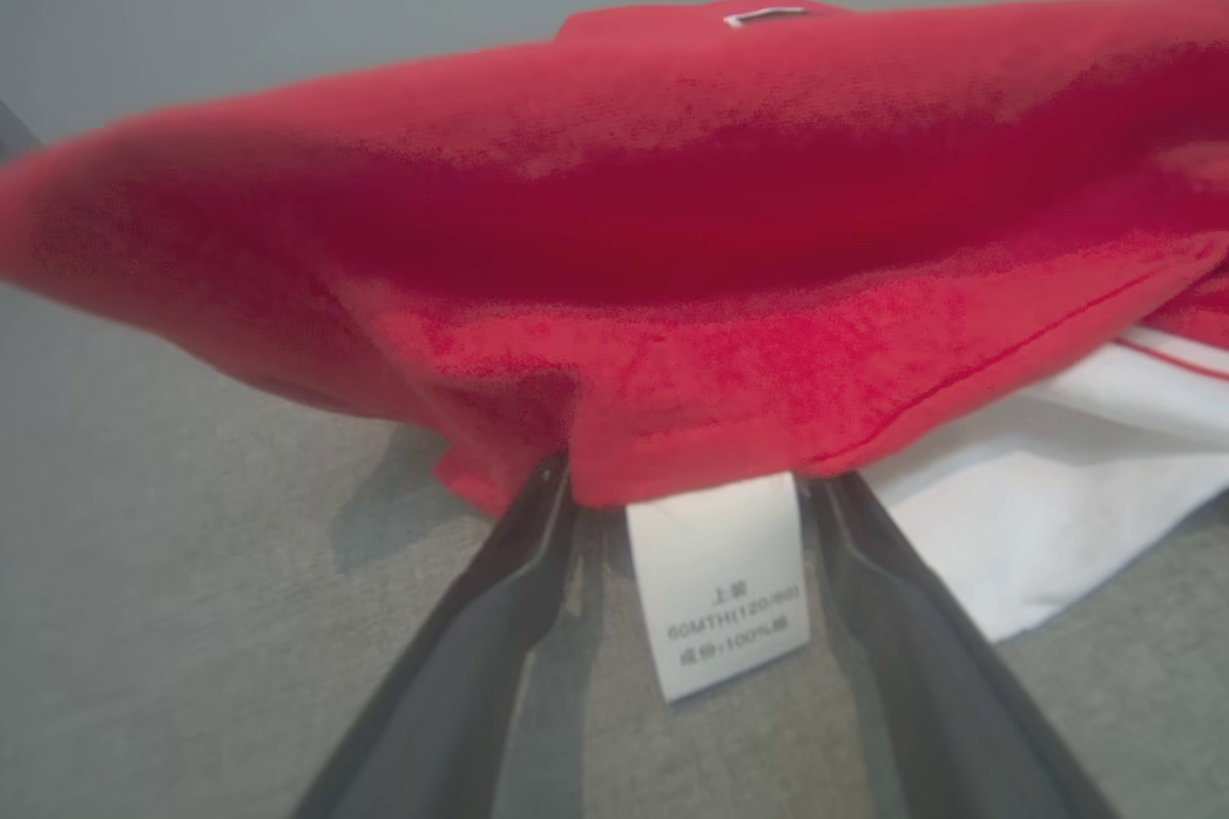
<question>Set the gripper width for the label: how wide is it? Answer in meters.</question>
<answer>0.025</answer>
